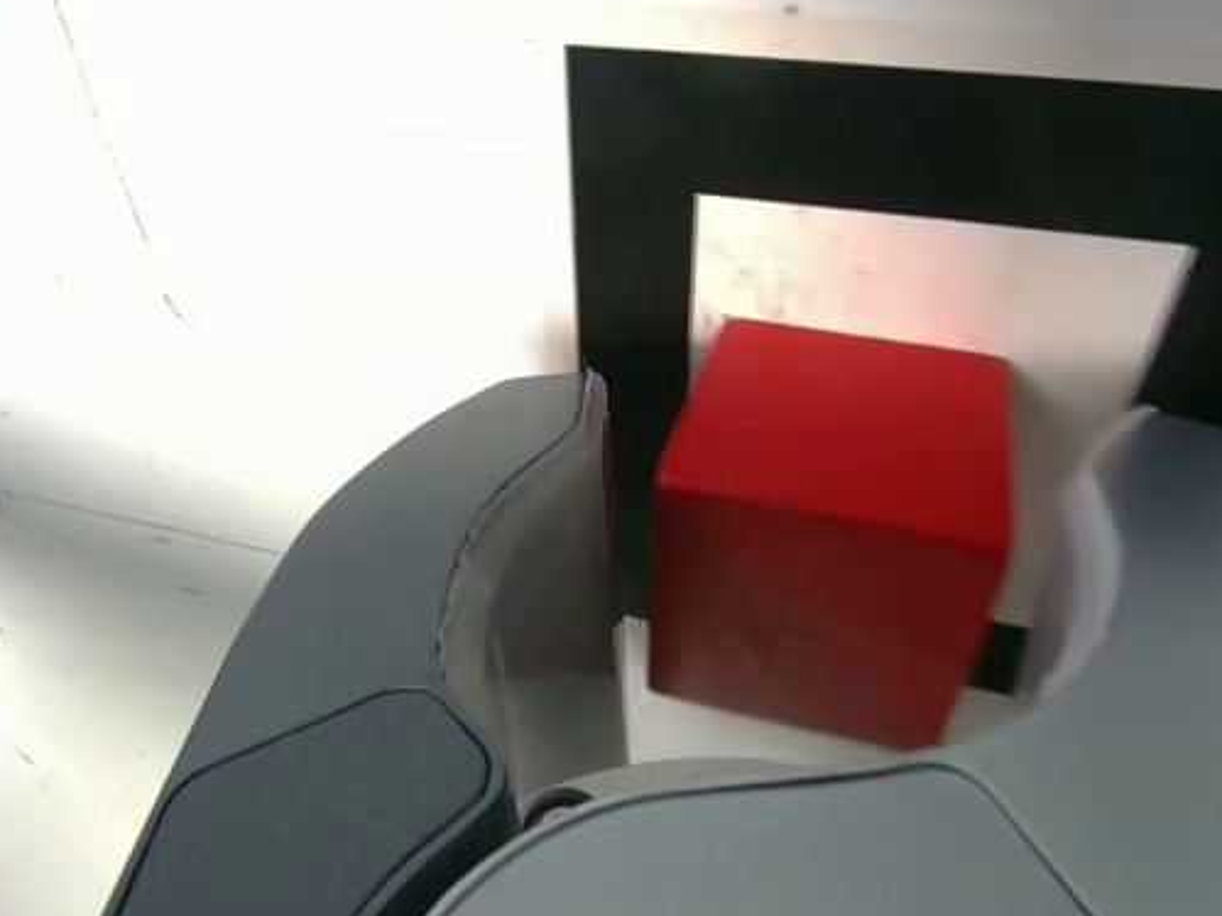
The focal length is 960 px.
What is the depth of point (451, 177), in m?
0.14
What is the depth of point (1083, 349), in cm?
12.6
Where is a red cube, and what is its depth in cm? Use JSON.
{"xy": [833, 471], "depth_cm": 11.3}
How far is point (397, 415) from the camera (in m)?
0.17
